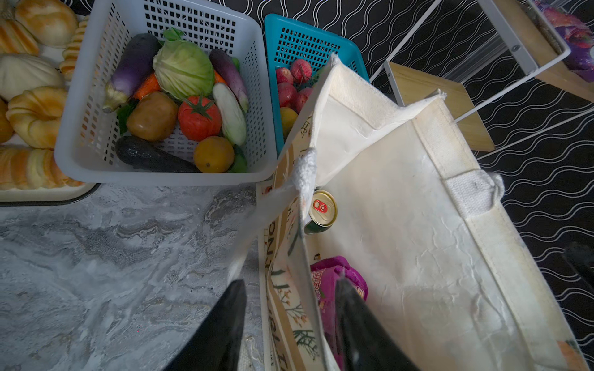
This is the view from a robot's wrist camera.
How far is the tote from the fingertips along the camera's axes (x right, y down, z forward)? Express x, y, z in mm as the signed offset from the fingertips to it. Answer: (190, 82, 138)
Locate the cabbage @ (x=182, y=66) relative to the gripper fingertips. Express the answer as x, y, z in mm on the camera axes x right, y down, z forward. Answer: (-182, -219, 254)
